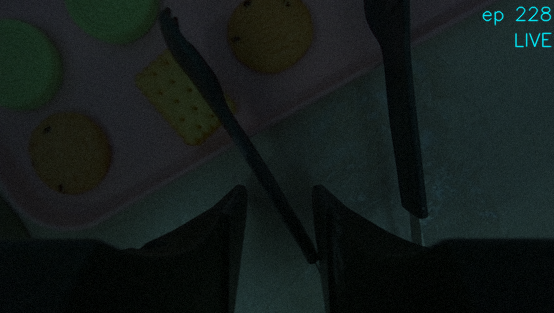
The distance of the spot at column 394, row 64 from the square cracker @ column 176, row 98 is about 10.8 cm.
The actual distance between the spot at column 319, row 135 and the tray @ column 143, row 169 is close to 9.9 cm.
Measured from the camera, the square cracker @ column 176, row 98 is 14.4 cm away.
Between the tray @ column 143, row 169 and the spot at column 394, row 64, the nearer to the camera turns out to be the spot at column 394, row 64.
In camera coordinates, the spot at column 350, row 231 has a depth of 8.1 cm.
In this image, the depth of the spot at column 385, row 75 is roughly 14.1 cm.
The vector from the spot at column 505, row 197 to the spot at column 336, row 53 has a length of 12.5 cm.
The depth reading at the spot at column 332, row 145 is 15.6 cm.
